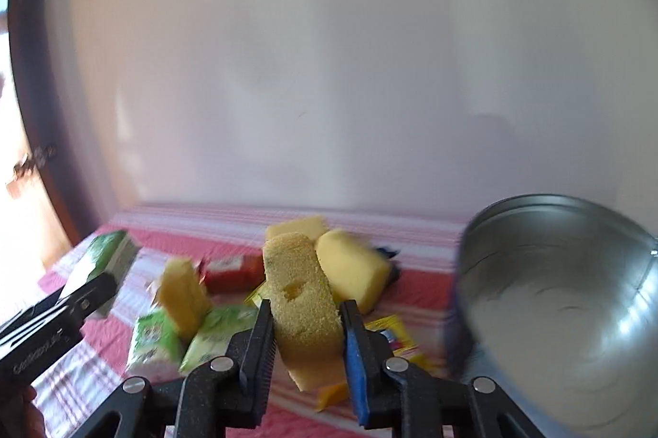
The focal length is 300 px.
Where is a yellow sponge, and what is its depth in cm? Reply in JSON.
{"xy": [306, 318], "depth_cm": 10.4}
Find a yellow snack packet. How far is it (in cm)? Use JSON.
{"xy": [391, 327], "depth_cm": 19.3}
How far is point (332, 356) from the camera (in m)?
0.101
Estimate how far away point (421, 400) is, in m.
0.060
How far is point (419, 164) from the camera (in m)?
0.323
